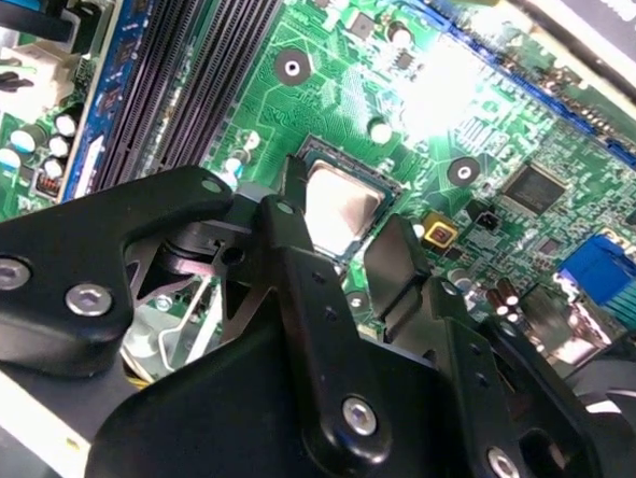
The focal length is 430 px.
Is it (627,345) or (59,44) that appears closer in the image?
(59,44)

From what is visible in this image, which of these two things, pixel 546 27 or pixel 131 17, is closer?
pixel 546 27

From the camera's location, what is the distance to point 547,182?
0.165 meters

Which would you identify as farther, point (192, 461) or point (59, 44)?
point (59, 44)

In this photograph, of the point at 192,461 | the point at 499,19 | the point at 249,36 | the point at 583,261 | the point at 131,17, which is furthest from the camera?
the point at 583,261

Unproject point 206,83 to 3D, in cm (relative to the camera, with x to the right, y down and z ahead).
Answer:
(-3.7, -5.2, 14.1)

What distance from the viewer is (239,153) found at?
156 mm

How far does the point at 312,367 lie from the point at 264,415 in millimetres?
10

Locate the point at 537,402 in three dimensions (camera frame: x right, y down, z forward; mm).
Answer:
(55, 41, 107)

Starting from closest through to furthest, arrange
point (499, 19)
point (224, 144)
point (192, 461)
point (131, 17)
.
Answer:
1. point (192, 461)
2. point (499, 19)
3. point (131, 17)
4. point (224, 144)

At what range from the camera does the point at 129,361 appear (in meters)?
0.200

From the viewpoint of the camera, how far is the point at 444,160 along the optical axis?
16.1cm

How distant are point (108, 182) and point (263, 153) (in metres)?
0.058

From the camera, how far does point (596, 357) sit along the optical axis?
5.71 inches

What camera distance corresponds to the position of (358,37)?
0.136 m

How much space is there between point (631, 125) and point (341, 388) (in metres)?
0.080

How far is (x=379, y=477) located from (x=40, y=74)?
133 mm

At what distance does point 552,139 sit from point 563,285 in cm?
7.2

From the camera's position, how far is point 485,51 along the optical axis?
129mm

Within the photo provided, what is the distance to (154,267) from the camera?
10.5cm

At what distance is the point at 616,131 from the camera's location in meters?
0.111

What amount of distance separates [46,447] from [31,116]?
10.4cm

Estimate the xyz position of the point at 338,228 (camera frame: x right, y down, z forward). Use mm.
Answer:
(8, -4, 169)
